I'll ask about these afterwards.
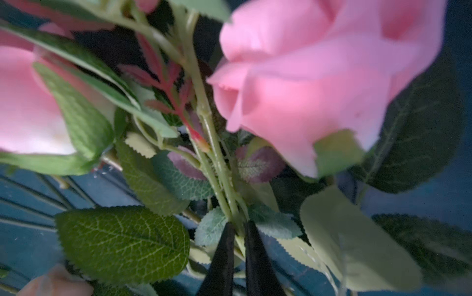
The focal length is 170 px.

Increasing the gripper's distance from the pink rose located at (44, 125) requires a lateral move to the right.
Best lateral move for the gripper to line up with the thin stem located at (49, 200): left.
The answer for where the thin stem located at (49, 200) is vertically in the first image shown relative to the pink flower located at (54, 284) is up.
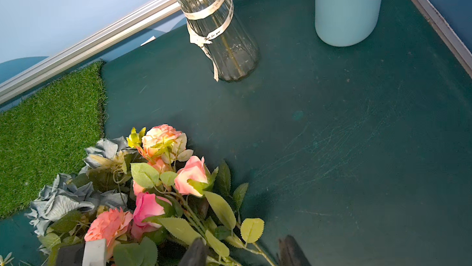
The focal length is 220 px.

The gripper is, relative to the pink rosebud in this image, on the right.
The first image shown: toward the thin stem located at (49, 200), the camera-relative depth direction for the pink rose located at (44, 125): farther
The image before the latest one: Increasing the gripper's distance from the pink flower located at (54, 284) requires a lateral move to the right.
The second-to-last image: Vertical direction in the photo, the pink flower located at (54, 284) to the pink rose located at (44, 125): up.
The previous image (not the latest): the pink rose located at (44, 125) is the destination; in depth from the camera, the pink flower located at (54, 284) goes closer
